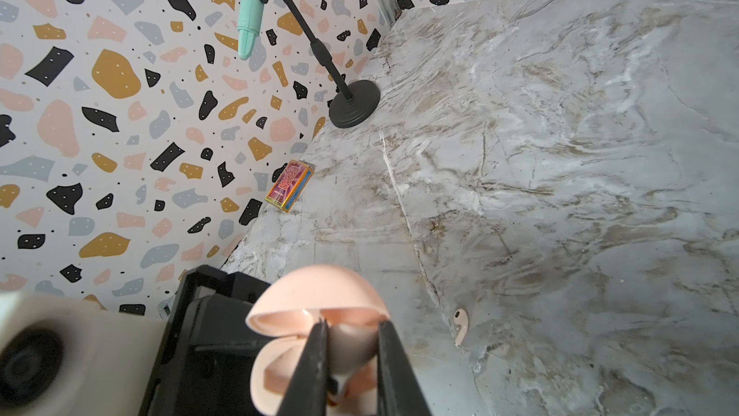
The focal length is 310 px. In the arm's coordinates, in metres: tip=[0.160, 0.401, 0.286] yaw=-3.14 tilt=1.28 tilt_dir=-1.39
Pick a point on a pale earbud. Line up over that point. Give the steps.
Pale earbud: at (351, 348)
Spot straight below the gripper: (354, 341)
Gap right in the image: about -0.002 m
Gap up in the image: about -0.001 m
Image right, in the arm's axes = (cos(yaw), sin(yaw)) = (cos(-3.14), sin(-3.14)) = (-1.000, -0.002)
Image up, in the arm's axes = (-sin(yaw), cos(yaw)) = (0.002, -1.000)
Move = gap right * image right + gap up * image up = -0.002 * (-1.000, -0.002) + (-0.001) * (0.002, -1.000) = (0.002, 0.001) m
Goal = tip + move = (0.160, 0.401) + (0.002, 0.001) = (0.162, 0.402) m
Distance to move = sqrt(0.002^2 + 0.001^2) = 0.002 m
Lined up before the move (within 0.02 m)? 0.002 < 0.02, so yes
